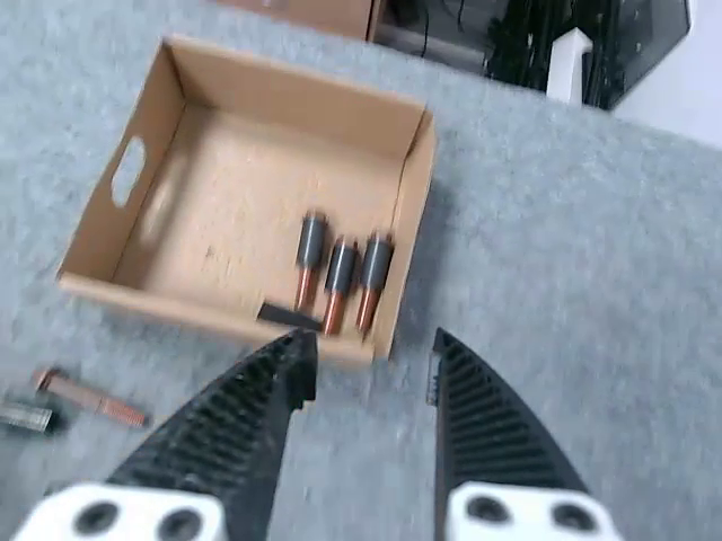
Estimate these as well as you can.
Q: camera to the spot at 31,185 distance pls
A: 36.7 cm
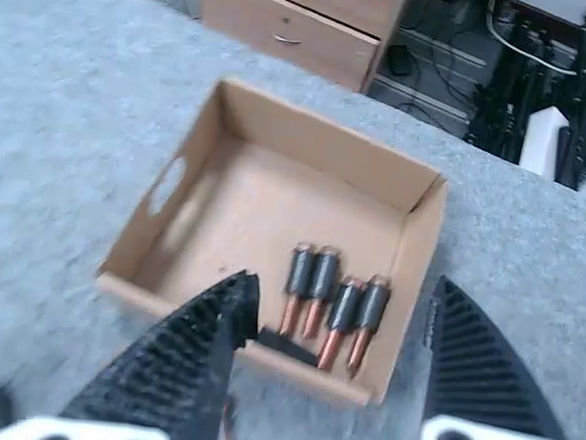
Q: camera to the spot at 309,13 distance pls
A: 98.2 cm
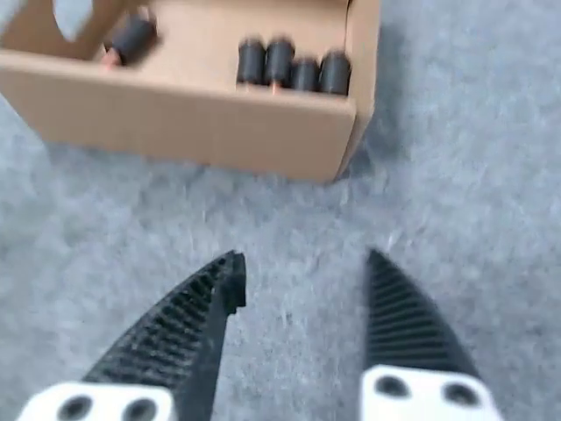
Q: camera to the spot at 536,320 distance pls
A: 20.2 cm
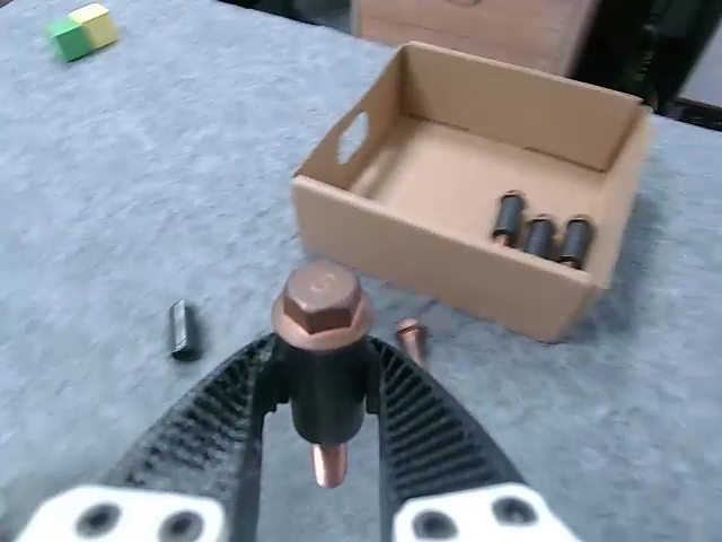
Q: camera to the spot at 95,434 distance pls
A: 29.0 cm
